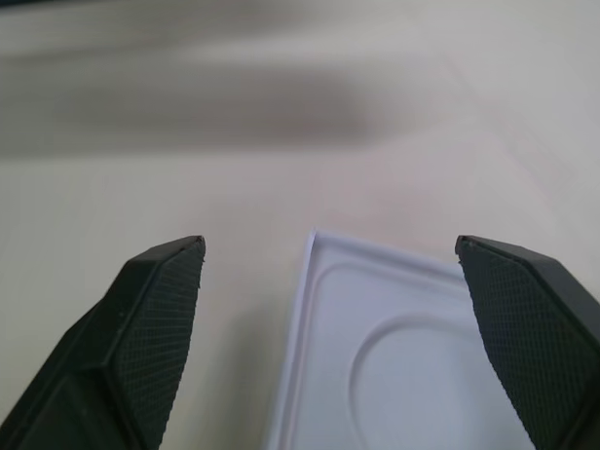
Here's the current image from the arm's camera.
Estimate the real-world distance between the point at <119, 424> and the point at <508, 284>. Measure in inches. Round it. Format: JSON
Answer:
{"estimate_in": 3}
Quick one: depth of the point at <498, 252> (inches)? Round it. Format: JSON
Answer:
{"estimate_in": 3}
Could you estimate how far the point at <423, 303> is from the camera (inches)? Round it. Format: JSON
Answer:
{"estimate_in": 6}
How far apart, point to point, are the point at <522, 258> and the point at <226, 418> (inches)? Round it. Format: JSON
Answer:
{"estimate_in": 3}
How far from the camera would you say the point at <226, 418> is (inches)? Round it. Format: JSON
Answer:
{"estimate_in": 4}
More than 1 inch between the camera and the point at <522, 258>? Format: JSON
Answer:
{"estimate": true}
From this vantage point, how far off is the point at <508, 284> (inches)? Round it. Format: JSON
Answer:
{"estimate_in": 3}
